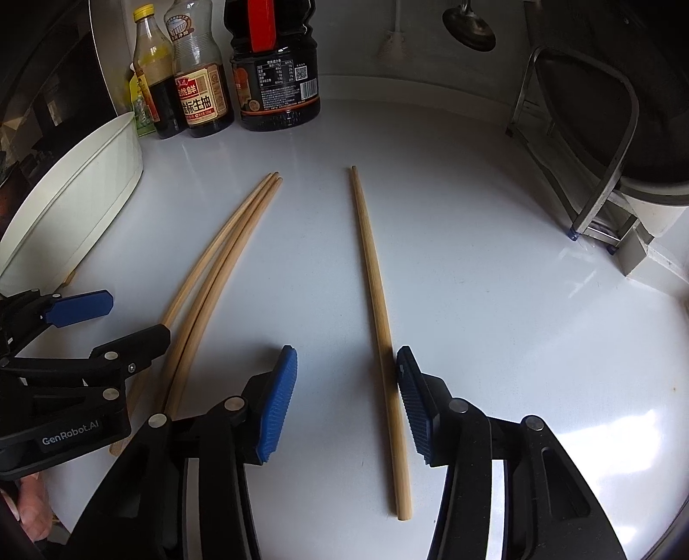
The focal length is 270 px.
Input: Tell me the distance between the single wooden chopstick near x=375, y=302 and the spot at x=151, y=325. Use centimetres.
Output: 14.1cm.
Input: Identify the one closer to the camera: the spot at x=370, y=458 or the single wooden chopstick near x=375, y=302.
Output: The spot at x=370, y=458.
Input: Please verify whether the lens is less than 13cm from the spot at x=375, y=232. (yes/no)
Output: No.
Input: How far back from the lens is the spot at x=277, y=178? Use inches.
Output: 8.0in.
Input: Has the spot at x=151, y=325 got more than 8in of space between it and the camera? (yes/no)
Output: No.
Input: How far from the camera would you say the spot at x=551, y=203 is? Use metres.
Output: 0.202m.
